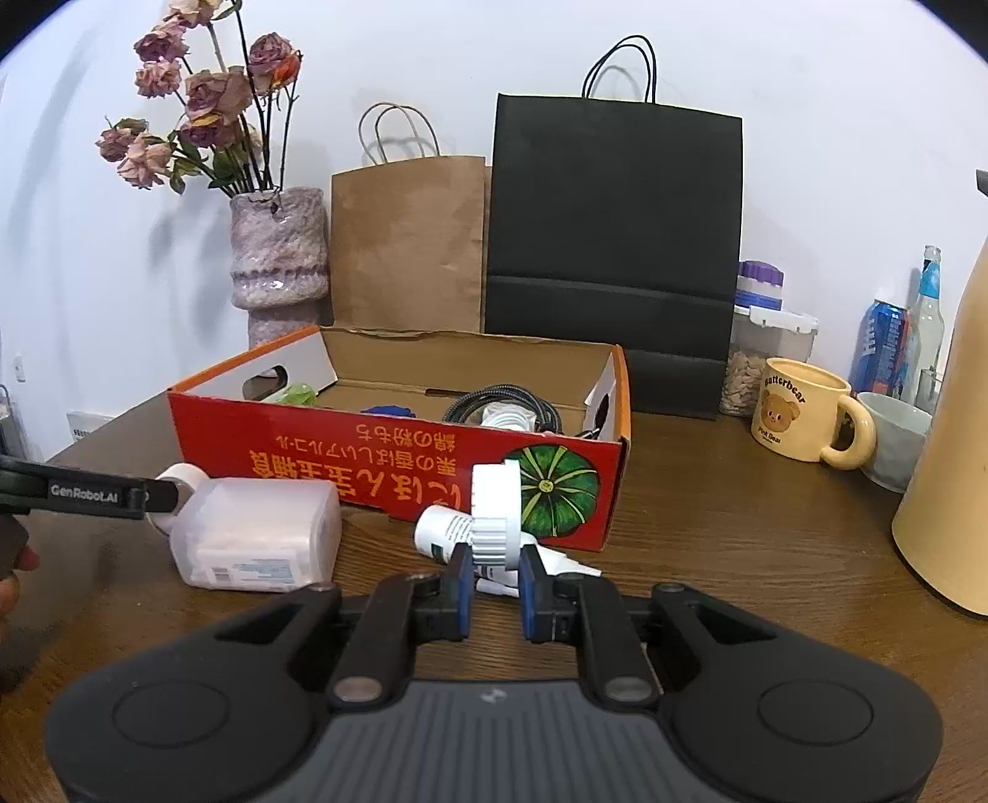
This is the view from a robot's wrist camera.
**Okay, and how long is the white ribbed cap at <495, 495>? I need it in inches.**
1.2 inches, roughly.

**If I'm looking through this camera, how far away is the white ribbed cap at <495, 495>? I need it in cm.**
About 13.4 centimeters.

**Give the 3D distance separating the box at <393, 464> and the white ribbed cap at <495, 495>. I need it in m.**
Approximately 0.138 meters.

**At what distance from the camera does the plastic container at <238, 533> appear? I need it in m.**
0.196 meters, roughly.

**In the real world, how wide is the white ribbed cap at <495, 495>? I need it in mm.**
Something like 14 millimeters.

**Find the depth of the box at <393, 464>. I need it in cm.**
The camera is 25.9 centimeters from the box at <393, 464>.

